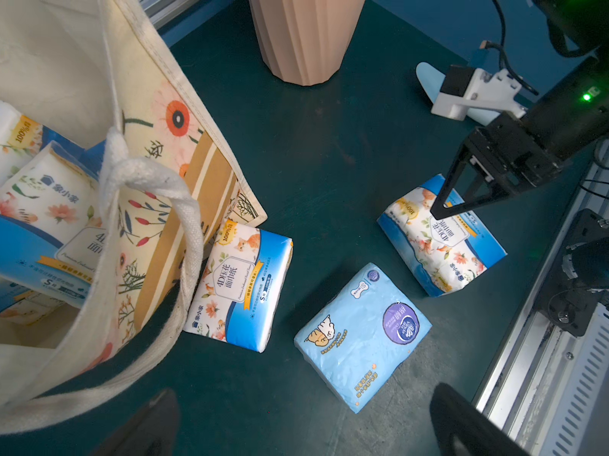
Question: The blue-and-white tissue pack located at <363, 334> is on the left or the right of the end effector?
Answer: right

Question: How much reach is still needed along the approach axis to get level with the blue-and-white tissue pack located at <363, 334>?
Answer: ~6.0 in

